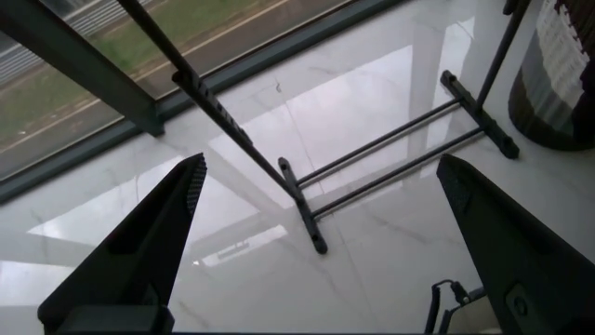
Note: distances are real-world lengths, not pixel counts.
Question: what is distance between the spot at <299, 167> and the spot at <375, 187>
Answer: Just about 27.8 centimetres.

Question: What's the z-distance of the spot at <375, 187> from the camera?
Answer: Looks like 102.5 centimetres.

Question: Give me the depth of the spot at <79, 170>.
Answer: 136.5 centimetres or so.

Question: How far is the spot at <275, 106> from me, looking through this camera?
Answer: Around 121.9 centimetres.

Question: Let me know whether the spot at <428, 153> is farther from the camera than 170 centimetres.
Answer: no

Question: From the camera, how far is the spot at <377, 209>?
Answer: Approximately 100.0 centimetres.

